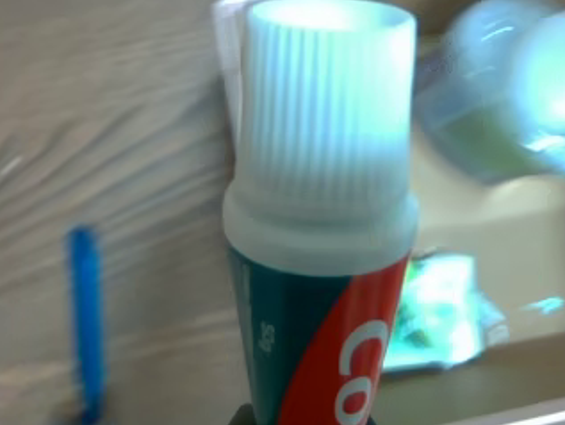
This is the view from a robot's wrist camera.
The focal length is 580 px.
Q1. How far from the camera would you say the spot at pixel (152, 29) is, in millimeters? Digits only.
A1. 321

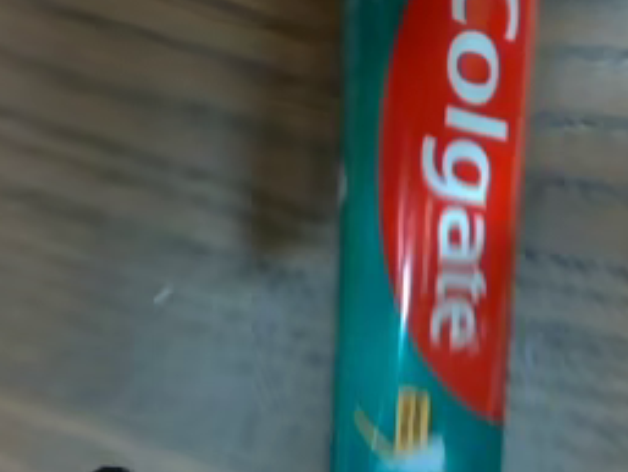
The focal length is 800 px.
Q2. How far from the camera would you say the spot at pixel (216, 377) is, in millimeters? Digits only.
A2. 132

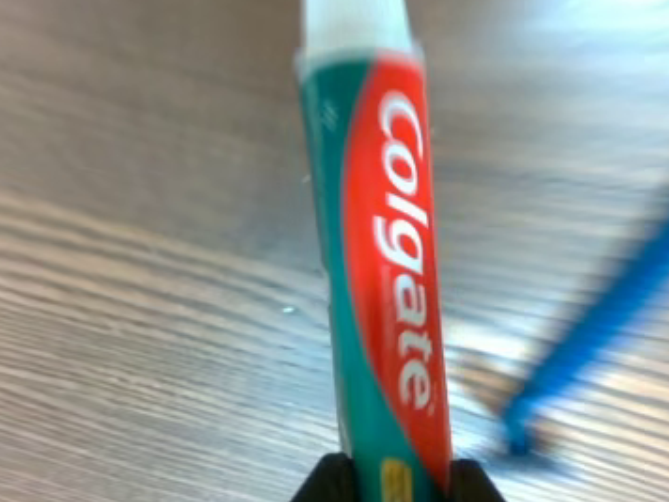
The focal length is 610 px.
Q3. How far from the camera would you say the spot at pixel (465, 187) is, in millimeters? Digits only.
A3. 152

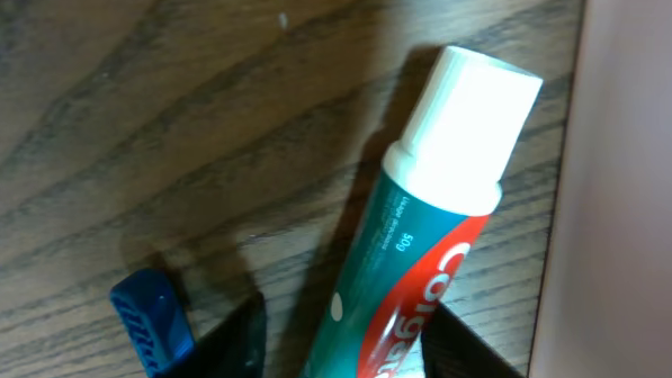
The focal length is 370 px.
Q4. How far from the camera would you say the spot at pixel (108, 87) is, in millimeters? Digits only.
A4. 70

